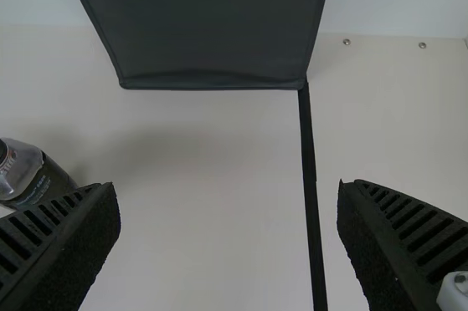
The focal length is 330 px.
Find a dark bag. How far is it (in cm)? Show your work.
Pixel: (176, 28)
Edge pixels: (96, 29), (316, 29)
Size in the image = 316 − 96 = 220 px
Actual size ≈ 28.8 cm
Depth = focal length × actual size / size in the image = 330 × 28.8 / 220 = 43.2 cm
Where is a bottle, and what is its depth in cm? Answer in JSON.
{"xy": [23, 177], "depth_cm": 32.3}
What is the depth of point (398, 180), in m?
0.480
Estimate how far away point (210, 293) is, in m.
0.403
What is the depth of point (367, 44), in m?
0.591
